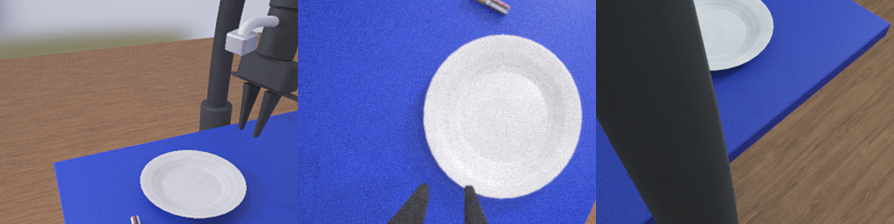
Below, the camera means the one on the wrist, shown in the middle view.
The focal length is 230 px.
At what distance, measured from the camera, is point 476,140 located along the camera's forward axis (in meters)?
0.275

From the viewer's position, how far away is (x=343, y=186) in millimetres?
278

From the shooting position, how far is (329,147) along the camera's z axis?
0.278 meters

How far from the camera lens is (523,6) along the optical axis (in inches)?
11.03

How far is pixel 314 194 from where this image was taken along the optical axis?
27.8 centimetres

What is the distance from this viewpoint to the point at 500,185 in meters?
0.264

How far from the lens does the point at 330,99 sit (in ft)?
0.914

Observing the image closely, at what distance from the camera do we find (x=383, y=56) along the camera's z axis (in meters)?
0.279

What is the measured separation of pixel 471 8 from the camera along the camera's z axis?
28.0 centimetres
